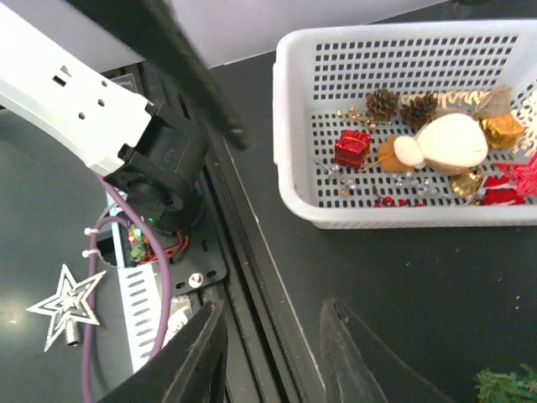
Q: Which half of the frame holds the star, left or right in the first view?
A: right
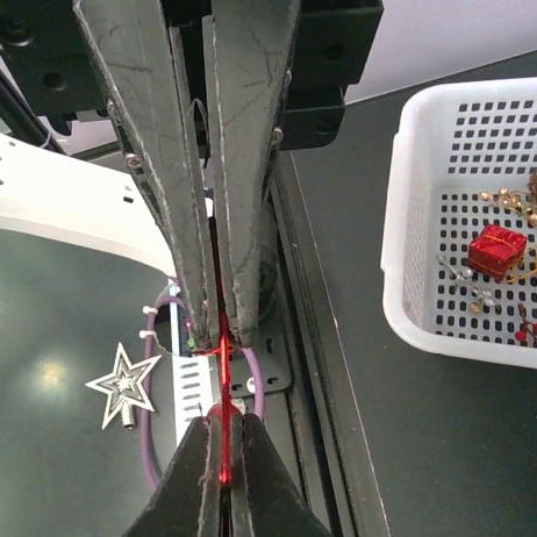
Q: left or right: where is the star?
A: left
